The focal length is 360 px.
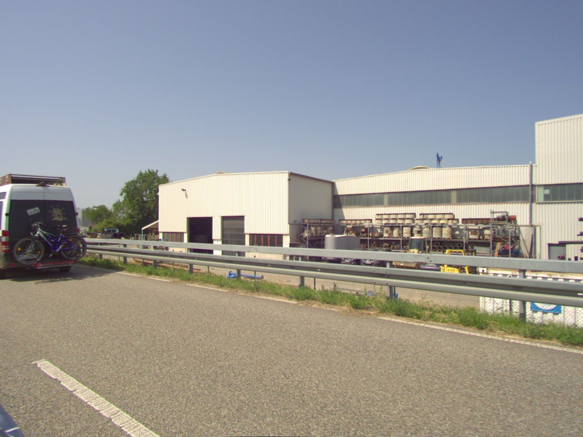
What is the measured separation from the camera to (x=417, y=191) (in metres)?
37.0

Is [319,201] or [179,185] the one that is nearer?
[319,201]

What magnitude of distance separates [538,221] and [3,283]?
117 ft

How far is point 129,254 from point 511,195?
32164 millimetres

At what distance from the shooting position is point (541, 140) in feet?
103

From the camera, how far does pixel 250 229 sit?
1466 inches

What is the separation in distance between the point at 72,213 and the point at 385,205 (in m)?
33.6

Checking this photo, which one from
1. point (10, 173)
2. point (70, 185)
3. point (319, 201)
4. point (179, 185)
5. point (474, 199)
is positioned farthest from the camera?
point (179, 185)

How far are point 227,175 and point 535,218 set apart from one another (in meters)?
28.6

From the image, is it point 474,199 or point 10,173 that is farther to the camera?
point 474,199

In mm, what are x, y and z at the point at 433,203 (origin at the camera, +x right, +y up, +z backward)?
(13701, 1470, -36074)

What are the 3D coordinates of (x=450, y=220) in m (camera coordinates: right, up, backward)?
(14.36, -0.13, -33.83)

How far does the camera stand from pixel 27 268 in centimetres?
800

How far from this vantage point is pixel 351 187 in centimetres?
4087

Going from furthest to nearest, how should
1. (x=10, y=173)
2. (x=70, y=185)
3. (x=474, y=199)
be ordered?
(x=474, y=199) → (x=10, y=173) → (x=70, y=185)

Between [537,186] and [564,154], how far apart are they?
2952 millimetres

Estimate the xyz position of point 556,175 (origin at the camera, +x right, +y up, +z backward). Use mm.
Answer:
(21461, 3424, -30827)

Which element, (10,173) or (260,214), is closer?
(10,173)

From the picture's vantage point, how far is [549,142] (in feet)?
102

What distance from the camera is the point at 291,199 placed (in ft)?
116

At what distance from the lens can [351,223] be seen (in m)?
40.7

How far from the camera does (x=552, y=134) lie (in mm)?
31040

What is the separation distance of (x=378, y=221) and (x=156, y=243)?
97.2 ft
